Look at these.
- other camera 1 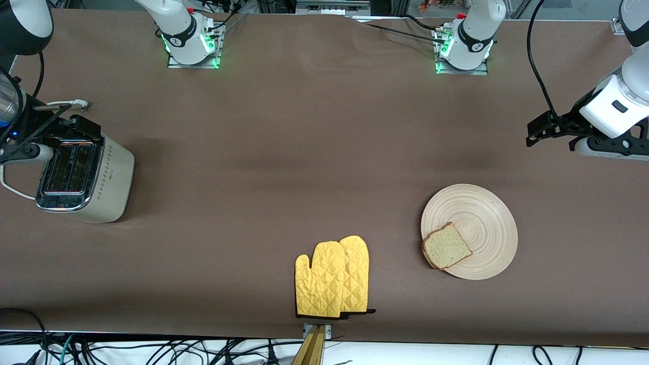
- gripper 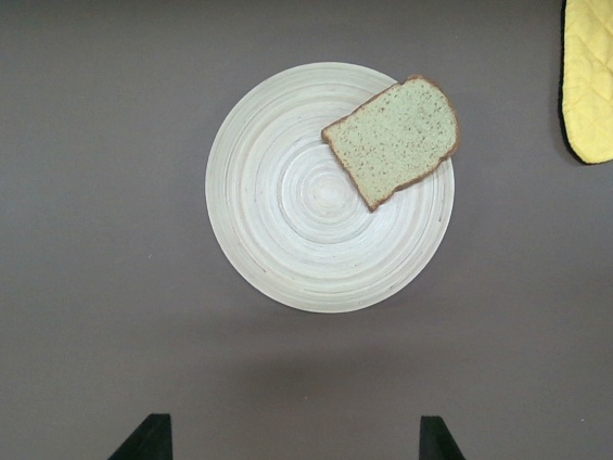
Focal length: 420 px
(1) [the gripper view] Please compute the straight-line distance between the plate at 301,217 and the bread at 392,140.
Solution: 15 centimetres
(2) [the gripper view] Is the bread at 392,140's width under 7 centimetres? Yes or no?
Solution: no
